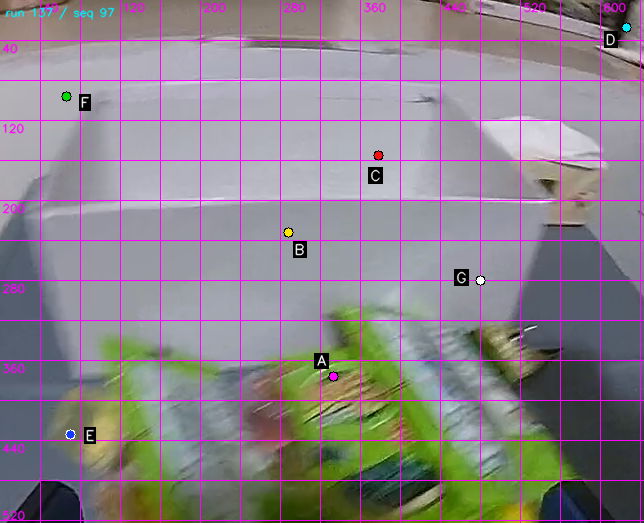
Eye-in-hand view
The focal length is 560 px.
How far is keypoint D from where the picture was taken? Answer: I'd say 80.2 cm.
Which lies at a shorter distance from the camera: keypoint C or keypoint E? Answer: keypoint E
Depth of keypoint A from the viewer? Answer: I'd say 27.1 cm.
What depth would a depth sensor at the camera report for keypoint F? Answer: Close to 52.8 cm.
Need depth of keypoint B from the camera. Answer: That's 28.4 cm.
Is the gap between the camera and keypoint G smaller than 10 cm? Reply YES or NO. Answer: NO.
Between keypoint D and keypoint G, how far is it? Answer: Best guess: 76.8 cm.
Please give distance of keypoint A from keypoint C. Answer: It's about 27.2 cm.
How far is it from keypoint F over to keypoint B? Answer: My estimate is 38.6 cm.
